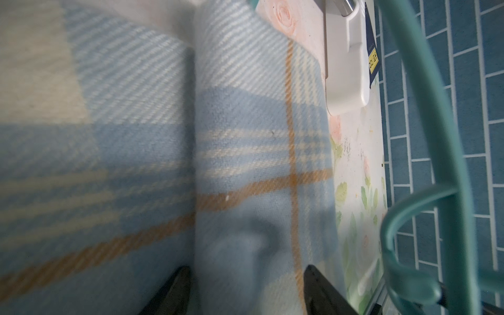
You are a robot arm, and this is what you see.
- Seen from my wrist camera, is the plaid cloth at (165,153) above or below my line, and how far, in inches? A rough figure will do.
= up 2
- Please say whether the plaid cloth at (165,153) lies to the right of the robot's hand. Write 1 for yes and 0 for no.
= 0
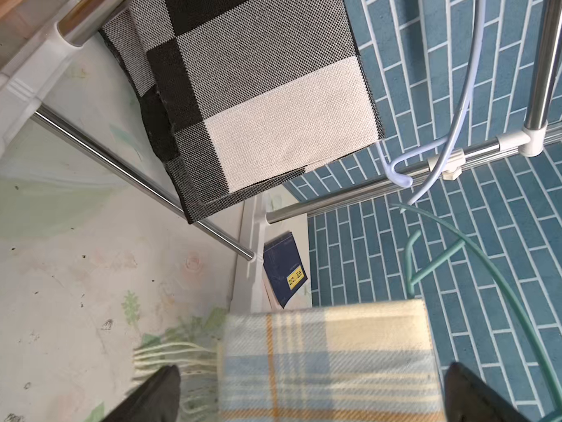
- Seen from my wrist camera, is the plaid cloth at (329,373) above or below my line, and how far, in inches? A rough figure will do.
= down 5
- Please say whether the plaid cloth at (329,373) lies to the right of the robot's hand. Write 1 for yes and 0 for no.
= 1
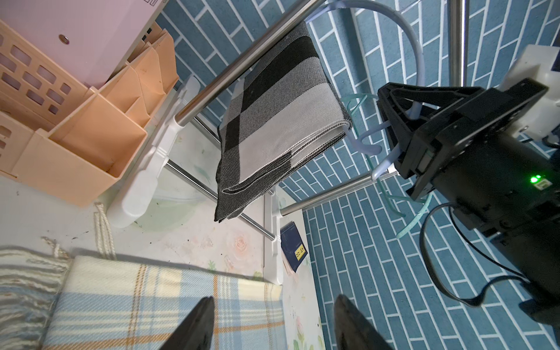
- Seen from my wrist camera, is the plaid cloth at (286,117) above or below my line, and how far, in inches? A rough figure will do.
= up 2
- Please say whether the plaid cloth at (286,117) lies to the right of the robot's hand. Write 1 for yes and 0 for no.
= 1
